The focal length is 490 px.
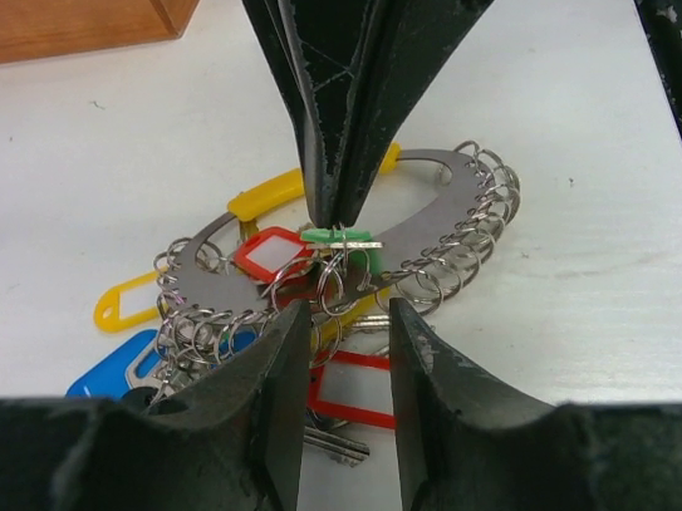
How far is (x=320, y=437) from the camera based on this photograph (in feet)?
0.534

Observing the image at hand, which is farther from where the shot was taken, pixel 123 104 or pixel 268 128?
pixel 123 104

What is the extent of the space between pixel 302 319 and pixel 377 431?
2.31 inches

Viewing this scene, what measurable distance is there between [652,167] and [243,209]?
166 millimetres

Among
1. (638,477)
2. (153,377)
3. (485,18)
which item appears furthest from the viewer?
(485,18)

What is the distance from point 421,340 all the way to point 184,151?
198mm

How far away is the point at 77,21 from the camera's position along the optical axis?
31.8 centimetres

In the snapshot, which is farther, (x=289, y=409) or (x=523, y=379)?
(x=523, y=379)

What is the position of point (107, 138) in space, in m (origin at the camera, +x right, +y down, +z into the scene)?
(-0.133, -0.067, 0.281)

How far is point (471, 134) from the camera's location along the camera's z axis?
21.6 centimetres

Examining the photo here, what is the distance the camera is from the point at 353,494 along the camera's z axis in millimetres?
152

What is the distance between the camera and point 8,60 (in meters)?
0.357

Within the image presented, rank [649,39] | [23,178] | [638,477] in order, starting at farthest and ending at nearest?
[23,178], [649,39], [638,477]

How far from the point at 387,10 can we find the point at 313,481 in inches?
5.42

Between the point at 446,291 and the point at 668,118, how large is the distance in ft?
0.397

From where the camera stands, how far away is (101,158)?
0.897 ft

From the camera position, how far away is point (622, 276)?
16.6 centimetres

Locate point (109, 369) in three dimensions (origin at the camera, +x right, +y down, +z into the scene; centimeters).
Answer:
(-9.0, 4.4, 19.4)

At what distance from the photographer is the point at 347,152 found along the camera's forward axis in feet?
0.360

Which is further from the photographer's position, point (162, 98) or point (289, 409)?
point (162, 98)

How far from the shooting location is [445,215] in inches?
6.97

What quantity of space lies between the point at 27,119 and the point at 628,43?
0.348 metres

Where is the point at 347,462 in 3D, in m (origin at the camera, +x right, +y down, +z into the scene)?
(0.002, 0.066, 0.158)
